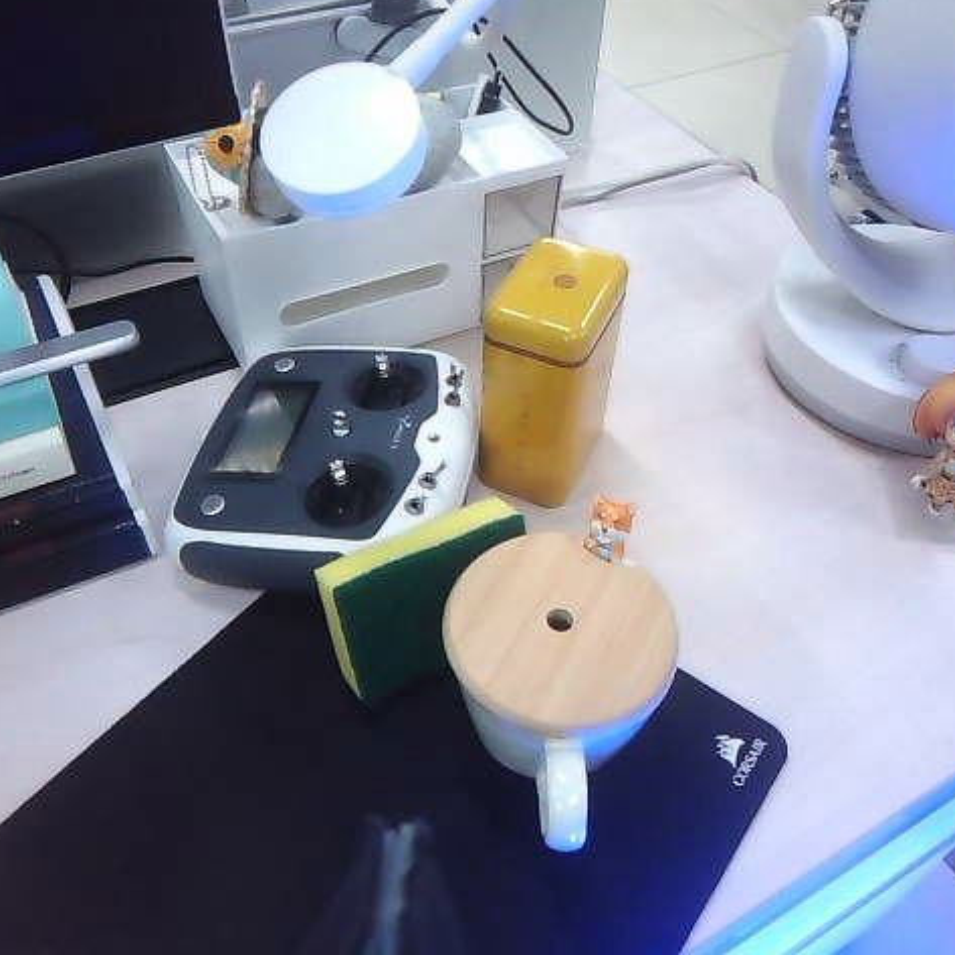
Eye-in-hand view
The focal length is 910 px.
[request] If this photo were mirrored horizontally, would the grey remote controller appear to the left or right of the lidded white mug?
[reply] right
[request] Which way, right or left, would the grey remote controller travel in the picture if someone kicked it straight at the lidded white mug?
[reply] right
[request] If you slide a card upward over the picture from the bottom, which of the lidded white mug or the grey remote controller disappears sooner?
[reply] the lidded white mug
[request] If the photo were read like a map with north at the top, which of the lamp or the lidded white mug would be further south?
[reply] the lidded white mug
